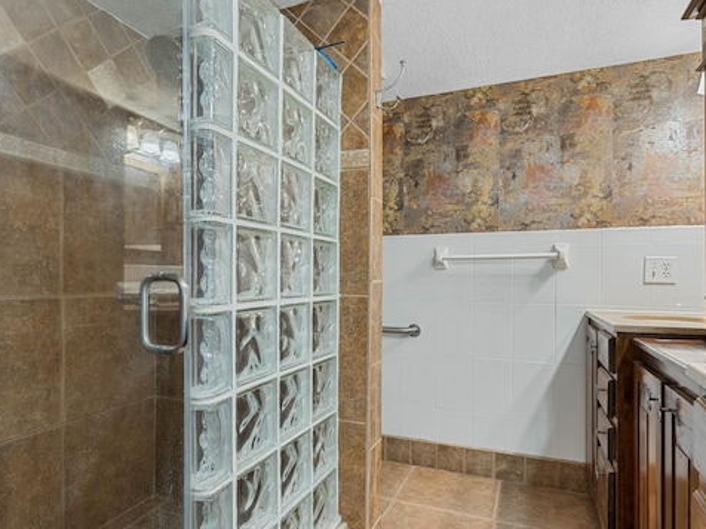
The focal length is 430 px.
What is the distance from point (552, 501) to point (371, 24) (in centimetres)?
226

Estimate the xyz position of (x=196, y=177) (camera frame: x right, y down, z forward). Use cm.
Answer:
(-38, -21, 102)

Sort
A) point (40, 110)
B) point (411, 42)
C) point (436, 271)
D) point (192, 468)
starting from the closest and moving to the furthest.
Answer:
point (192, 468)
point (40, 110)
point (411, 42)
point (436, 271)

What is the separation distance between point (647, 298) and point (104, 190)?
7.66ft

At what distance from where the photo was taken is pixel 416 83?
2381 mm

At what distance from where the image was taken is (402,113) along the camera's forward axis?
8.44ft

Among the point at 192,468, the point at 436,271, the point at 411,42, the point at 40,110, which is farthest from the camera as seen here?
the point at 436,271

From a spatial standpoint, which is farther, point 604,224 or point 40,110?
point 604,224

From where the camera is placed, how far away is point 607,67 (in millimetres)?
2225

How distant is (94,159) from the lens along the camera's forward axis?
1.27 metres

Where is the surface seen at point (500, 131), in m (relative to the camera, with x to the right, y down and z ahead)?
(0.80, -0.72, 2.37)

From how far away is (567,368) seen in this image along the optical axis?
7.21 ft

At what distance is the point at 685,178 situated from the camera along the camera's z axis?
2.10m

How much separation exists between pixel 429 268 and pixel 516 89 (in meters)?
1.07

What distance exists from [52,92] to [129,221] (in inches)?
16.9

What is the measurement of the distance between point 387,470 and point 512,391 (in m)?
0.81

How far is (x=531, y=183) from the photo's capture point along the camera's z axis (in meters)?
2.31

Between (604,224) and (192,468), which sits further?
(604,224)

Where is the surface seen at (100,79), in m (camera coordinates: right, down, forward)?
(-0.77, -0.56, 1.28)

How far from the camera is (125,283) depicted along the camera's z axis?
1.21 meters

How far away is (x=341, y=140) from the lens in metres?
1.64

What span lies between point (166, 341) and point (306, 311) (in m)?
0.47

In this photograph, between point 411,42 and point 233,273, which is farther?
point 411,42
